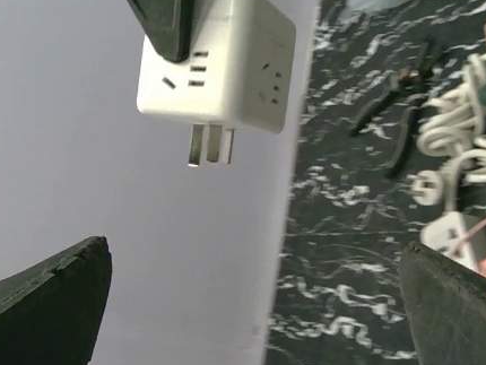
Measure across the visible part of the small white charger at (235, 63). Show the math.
True size ≈ 6.8 cm
Endpoints: (176, 120), (285, 16)
Size in the image = √((285 − 176)² + (120 − 16)²) = 151 px
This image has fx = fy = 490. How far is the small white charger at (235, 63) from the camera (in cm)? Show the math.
Depth = focal length × true size ÷ size in the image = 490 × 6.8 ÷ 151 = 22.1 cm
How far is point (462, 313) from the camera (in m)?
0.104
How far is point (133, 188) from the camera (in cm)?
73.8
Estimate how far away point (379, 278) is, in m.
0.568
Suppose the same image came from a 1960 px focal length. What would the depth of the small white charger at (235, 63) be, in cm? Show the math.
Depth = focal length × true size ÷ size in the image = 1960 × 6.8 ÷ 151 = 88.3 cm
